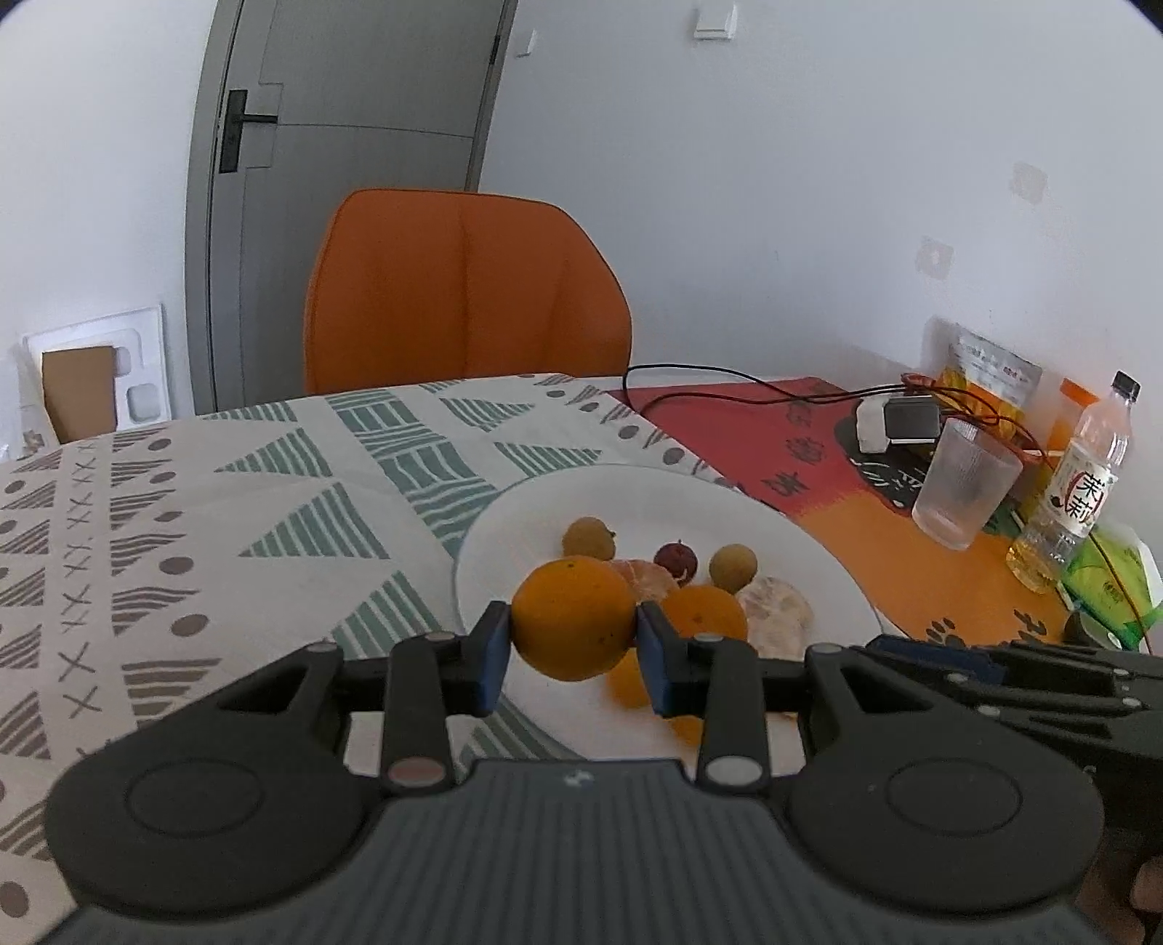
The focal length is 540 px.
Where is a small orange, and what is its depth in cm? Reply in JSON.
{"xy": [575, 605], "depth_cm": 14.0}
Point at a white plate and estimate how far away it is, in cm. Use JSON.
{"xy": [648, 507], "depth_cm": 30.8}
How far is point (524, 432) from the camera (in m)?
0.400
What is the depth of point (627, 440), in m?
0.417
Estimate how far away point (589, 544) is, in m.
0.273
